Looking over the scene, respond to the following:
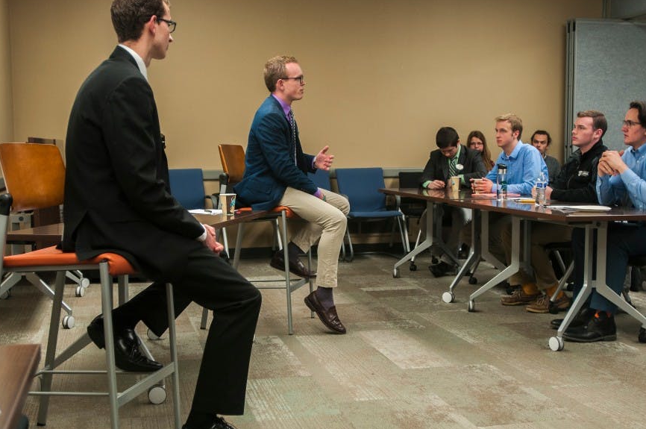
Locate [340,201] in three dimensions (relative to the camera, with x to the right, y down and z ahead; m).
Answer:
(0.11, -0.08, 4.41)

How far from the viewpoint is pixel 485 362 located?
136 inches

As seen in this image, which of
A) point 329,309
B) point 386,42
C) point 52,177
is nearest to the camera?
point 52,177

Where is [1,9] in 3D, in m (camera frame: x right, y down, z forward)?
(-2.77, -1.77, 6.10)

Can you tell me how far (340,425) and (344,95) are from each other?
17.1ft

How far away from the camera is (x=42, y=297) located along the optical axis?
16.8ft

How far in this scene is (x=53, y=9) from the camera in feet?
21.8

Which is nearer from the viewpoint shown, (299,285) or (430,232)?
(299,285)

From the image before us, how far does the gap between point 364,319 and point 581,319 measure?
4.11 ft

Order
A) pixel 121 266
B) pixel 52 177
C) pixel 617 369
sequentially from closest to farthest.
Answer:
pixel 121 266 → pixel 52 177 → pixel 617 369

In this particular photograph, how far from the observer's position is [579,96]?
7.77 meters

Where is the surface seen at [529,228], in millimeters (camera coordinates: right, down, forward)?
(1315, 90, 4591)

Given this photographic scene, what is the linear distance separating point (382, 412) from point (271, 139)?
5.97ft

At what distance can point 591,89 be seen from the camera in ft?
25.5

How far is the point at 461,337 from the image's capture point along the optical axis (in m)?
3.97

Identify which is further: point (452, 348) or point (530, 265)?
point (530, 265)

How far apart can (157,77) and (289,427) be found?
5033 millimetres

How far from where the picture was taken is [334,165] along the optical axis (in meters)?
7.42

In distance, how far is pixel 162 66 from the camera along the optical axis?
6.94 meters

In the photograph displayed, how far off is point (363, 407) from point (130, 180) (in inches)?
52.6

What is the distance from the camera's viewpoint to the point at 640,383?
316cm

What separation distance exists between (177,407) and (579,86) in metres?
6.49

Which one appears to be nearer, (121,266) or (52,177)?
(121,266)
